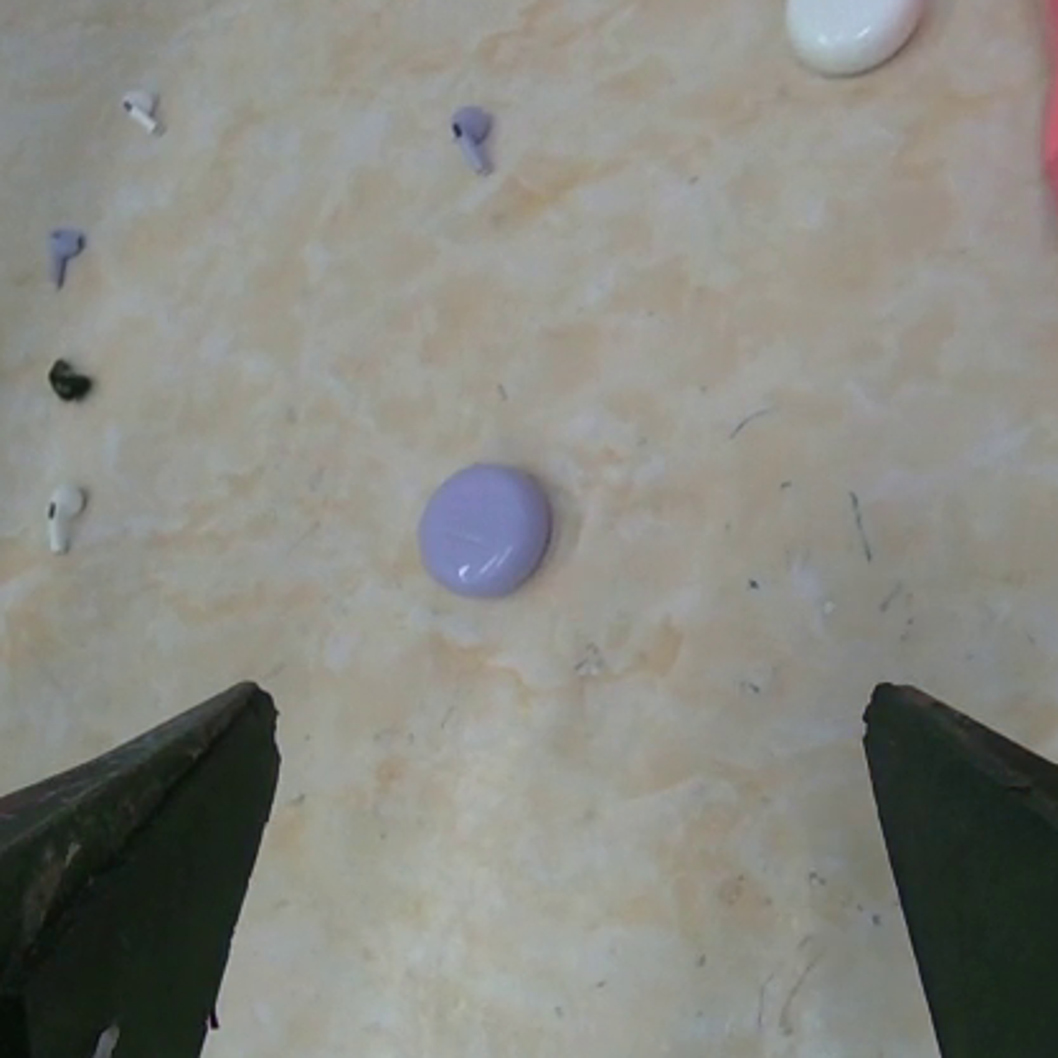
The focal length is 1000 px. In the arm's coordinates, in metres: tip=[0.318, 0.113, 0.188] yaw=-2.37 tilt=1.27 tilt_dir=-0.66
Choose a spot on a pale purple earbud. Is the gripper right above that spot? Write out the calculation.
Pale purple earbud: at (470, 123)
Spot straight below the gripper: (812, 827)
Error right in the picture ~ -0.124 m
Error up in the picture ~ 0.300 m
Picture right, in the arm's axes = (cos(yaw), sin(yaw)) = (cos(-2.37), sin(-2.37)) = (-0.717, -0.697)
Picture up, in the arm's axes = (-sin(yaw), cos(yaw)) = (0.697, -0.717)
Move = error right * picture right + error up * picture up = -0.124 * (-0.717, -0.697) + 0.300 * (0.697, -0.717) = (0.298, -0.129) m
New position = tip + move = (0.318, 0.113) + (0.298, -0.129) = (0.616, -0.016) m
Distance to move = sqrt(0.298**2 + (-0.129)**2) = 0.325 m
Lined up (within 0.02 m)? 0.325 >= 0.02, so no
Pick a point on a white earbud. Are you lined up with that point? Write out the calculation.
White earbud: at (64, 508)
Spot straight below the gripper: (812, 827)
Error right in the picture ~ -0.339 m
Error up in the picture ~ 0.157 m
Picture right, in the arm's axes = (cos(yaw), sin(yaw)) = (cos(-2.37), sin(-2.37)) = (-0.717, -0.697)
Picture up, in the arm's axes = (-sin(yaw), cos(yaw)) = (0.697, -0.717)
Move = error right * picture right + error up * picture up = -0.339 * (-0.717, -0.697) + 0.157 * (0.697, -0.717) = (0.352, 0.124) m
New position = tip + move = (0.318, 0.113) + (0.352, 0.124) = (0.670, 0.237) m
Distance to move = sqrt(0.352**2 + 0.124**2) = 0.373 m
Lined up (within 0.02 m)? 0.373 >= 0.02, so no
